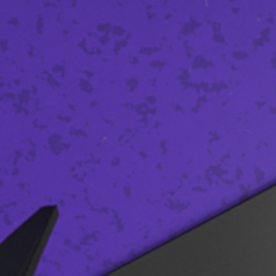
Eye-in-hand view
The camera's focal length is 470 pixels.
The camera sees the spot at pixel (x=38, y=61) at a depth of 0.251 metres.
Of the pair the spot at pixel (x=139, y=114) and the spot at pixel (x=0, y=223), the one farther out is the spot at pixel (x=0, y=223).
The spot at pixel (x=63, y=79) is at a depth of 0.251 metres.
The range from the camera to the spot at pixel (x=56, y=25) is 0.242 metres.
